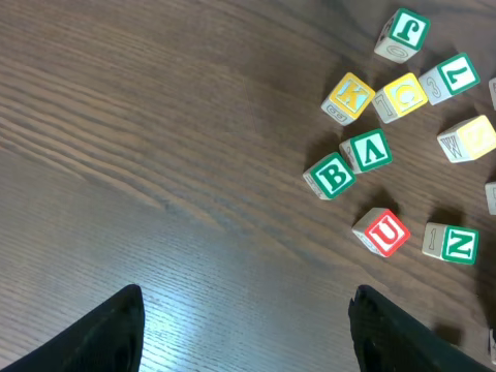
Q1. If a crop box centered on the block seen at <468, 140> were slid until it was centered on the cube seen at <381, 231>, would it slide right or left?
A1. Left.

Q2. If each object's y is its pixel distance from the top edge of the image, which is farther from zero, the block seen at <468, 140> or the cube seen at <381, 231>?
A2. The cube.

Q3. To line the block seen at <468, 140> up horizontally with the cube seen at <381, 231> in the image, which way should it slide, left or right?
A3. Left.

